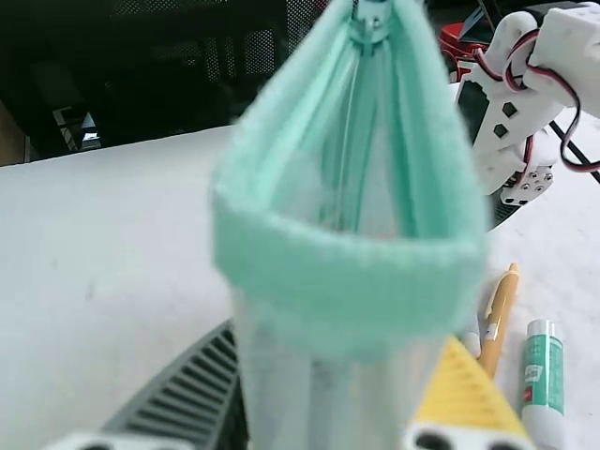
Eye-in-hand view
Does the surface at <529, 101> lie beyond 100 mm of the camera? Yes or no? yes
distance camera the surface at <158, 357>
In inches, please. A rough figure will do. 11 in
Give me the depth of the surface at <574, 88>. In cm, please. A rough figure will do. 21 cm
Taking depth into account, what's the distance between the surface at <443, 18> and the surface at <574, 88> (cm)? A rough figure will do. 215 cm
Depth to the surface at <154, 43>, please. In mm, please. 515 mm
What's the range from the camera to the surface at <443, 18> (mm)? 2062 mm
